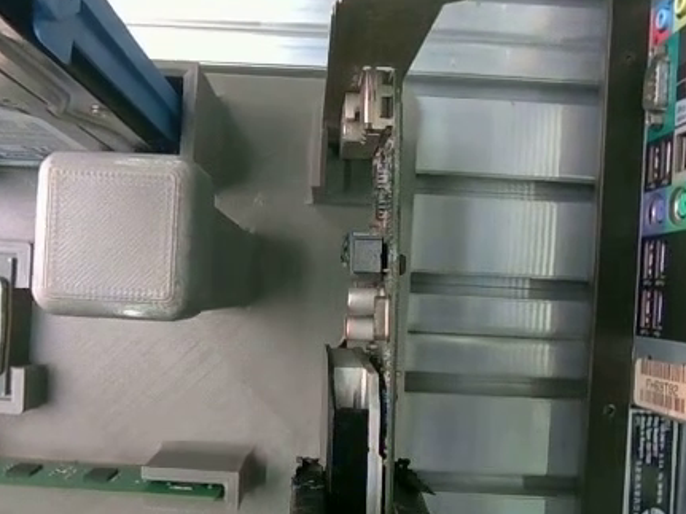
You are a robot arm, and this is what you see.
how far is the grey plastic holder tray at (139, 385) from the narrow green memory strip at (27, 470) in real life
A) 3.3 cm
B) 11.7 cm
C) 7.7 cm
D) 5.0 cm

D)

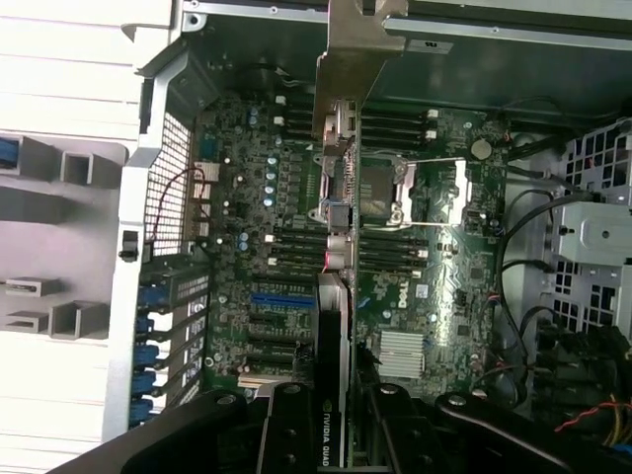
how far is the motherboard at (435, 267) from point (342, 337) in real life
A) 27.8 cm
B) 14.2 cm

A)

